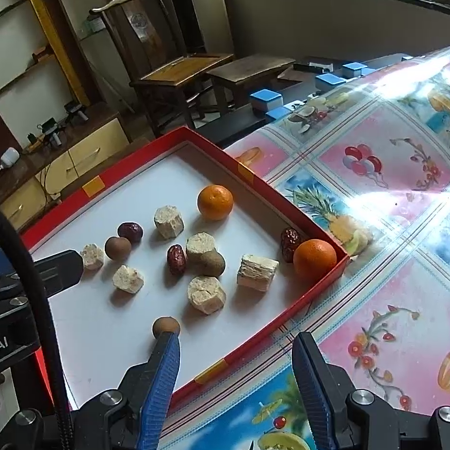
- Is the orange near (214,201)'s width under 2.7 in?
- yes
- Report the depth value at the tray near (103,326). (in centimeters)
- 24.8 cm
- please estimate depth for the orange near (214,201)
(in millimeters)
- 267 mm
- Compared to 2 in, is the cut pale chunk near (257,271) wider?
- no
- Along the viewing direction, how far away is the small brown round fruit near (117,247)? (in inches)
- 10.6 in
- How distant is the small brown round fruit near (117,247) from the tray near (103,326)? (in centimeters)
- 7.5 cm
